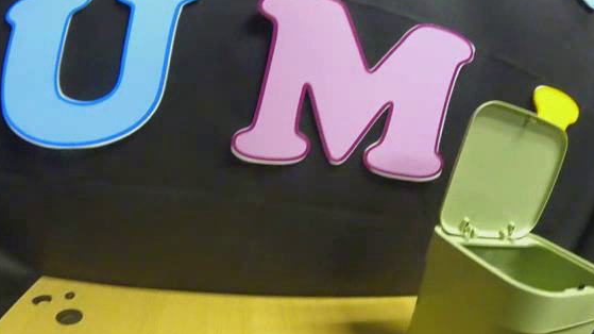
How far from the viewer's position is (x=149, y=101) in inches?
18.08

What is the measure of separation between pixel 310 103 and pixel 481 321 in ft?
1.318

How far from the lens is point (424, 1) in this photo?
0.496m

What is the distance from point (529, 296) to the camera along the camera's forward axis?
21.7 cm

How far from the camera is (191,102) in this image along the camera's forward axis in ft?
1.570

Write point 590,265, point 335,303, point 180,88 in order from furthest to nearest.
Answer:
point 335,303 > point 180,88 > point 590,265

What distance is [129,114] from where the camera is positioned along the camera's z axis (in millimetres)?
456

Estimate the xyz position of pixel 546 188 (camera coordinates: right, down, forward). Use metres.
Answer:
(0.386, 0.016, 0.428)

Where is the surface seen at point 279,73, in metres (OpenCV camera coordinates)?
(-0.026, -0.158, 0.489)

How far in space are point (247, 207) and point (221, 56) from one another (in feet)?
0.890

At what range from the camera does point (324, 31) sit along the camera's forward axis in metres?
0.484

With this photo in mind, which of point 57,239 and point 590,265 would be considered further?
point 57,239

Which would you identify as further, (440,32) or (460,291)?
(440,32)

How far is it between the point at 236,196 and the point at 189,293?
28.6 centimetres

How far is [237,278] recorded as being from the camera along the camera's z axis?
58.3 centimetres

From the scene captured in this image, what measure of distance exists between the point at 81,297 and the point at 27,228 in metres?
0.200

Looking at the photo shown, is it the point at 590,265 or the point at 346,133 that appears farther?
the point at 346,133

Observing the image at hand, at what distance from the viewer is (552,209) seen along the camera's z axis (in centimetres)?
63.0

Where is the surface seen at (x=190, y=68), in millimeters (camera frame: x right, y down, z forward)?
(-153, -169, 466)

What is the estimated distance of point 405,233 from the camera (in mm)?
594

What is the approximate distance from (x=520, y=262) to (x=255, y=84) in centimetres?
49.7

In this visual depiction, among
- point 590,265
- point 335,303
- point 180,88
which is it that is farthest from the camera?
point 335,303

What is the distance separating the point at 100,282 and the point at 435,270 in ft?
2.120
